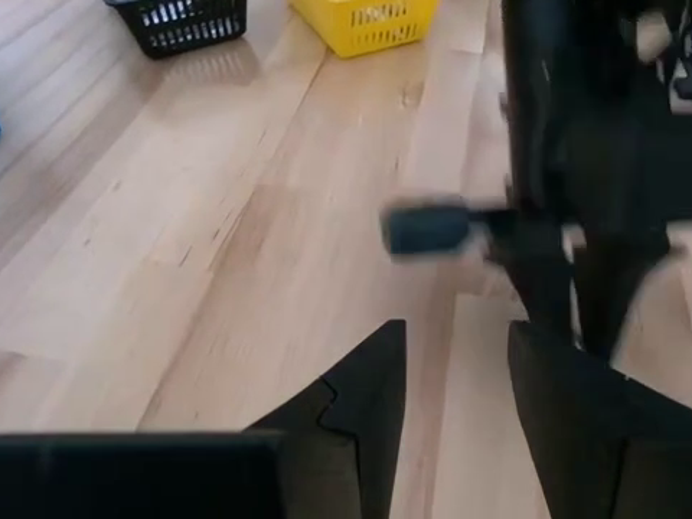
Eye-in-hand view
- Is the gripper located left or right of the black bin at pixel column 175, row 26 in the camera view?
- right
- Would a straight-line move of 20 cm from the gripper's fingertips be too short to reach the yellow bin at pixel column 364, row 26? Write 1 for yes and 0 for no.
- 1
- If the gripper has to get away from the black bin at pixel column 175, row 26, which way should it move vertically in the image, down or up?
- down
